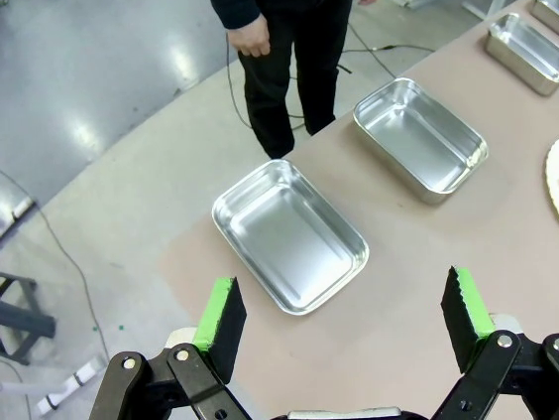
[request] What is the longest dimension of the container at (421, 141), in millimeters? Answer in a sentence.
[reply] The longest side of the container at (421, 141) is approximately 188 mm.
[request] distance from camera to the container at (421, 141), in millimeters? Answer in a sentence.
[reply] The distance between the lens and the container at (421, 141) is 545 mm.
